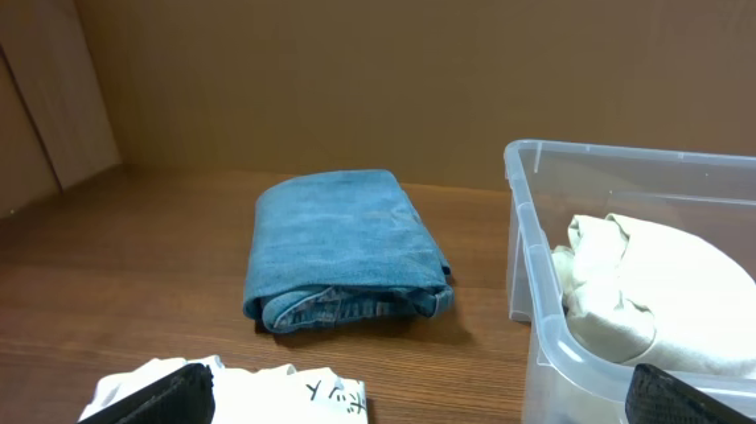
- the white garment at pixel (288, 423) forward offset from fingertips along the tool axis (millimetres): 100
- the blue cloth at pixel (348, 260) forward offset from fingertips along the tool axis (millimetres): 241
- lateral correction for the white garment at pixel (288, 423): left
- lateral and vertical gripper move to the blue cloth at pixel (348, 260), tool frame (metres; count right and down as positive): (-0.063, 0.106)
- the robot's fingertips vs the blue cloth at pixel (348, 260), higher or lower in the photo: lower
